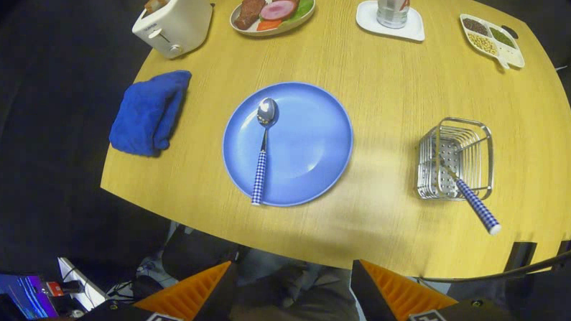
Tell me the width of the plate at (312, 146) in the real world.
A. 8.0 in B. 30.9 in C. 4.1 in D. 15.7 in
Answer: A
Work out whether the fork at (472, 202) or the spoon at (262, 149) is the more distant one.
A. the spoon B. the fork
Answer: A
